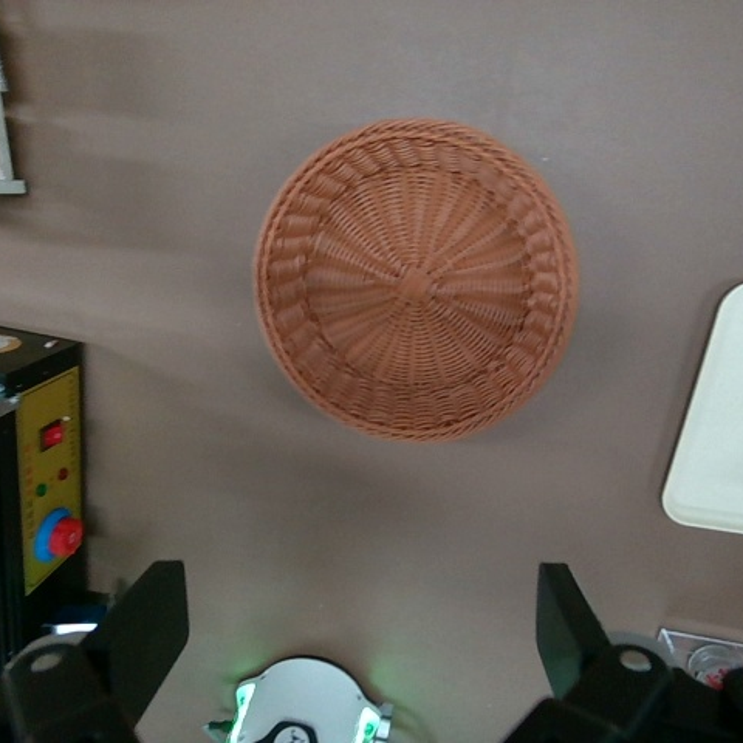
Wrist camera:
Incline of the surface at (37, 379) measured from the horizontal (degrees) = 89
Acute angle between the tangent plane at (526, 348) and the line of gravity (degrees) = 34
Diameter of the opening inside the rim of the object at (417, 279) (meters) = 0.274
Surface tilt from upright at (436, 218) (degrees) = 88
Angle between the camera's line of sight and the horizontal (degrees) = 70
